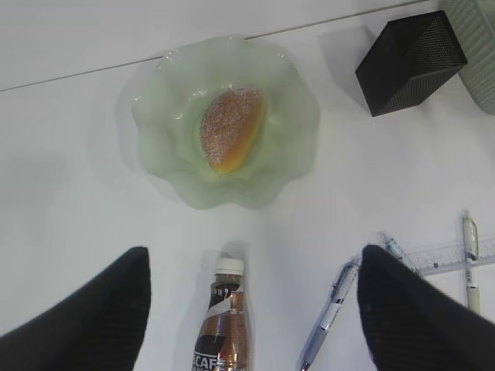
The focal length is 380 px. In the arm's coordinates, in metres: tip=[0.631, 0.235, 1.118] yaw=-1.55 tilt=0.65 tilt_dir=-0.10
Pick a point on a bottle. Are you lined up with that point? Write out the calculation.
Bottle: at (220, 349)
Spot straight below the gripper: (225, 277)
Error right in the image ≈ -0.003 m
Error up in the image ≈ -0.069 m
Image right, in the arm's axes = (cos(yaw), sin(yaw)) = (cos(-1.55), sin(-1.55)) = (0.021, -1.000)
Image up, in the arm's axes = (-sin(yaw), cos(yaw)) = (1.000, 0.021)
Move = error right * image right + error up * image up = -0.003 * (0.021, -1.000) + (-0.069) * (1.000, 0.021) = (-0.069, 0.002) m
Goal = tip + move = (0.631, 0.235) + (-0.069, 0.002) = (0.562, 0.237) m
Distance to move = sqrt((-0.069)^2 + 0.002^2) = 0.069 m
Lined up (within 0.02 m)? 0.069 >= 0.02, so no
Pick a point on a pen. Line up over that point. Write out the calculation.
Pen: at (346, 276)
Spot straight below the gripper: (225, 277)
Error right in the image ≈ 0.144 m
Error up in the image ≈ 0.003 m
Image right, in the arm's axes = (cos(yaw), sin(yaw)) = (cos(-1.55), sin(-1.55)) = (0.021, -1.000)
Image up, in the arm's axes = (-sin(yaw), cos(yaw)) = (1.000, 0.021)
Move = error right * image right + error up * image up = 0.144 * (0.021, -1.000) + 0.003 * (1.000, 0.021) = (0.006, -0.144) m
Goal = tip + move = (0.631, 0.235) + (0.006, -0.144) = (0.637, 0.091) m
Distance to move = sqrt(0.006^2 + (-0.144)^2) = 0.144 m
Lined up before moving (within 0.02 m)? 0.144 >= 0.02, so no
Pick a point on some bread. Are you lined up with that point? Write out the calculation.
Bread: at (230, 120)
Spot straight below the gripper: (225, 277)
Error right in the image ≈ 0.002 m
Error up in the image ≈ 0.170 m
Image right, in the arm's axes = (cos(yaw), sin(yaw)) = (cos(-1.55), sin(-1.55)) = (0.021, -1.000)
Image up, in the arm's axes = (-sin(yaw), cos(yaw)) = (1.000, 0.021)
Move = error right * image right + error up * image up = 0.002 * (0.021, -1.000) + 0.170 * (1.000, 0.021) = (0.170, 0.002) m
Goal = tip + move = (0.631, 0.235) + (0.170, 0.002) = (0.801, 0.237) m
Distance to move = sqrt(0.170^2 + 0.002^2) = 0.170 m
Lined up (within 0.02 m)? 0.170 >= 0.02, so no
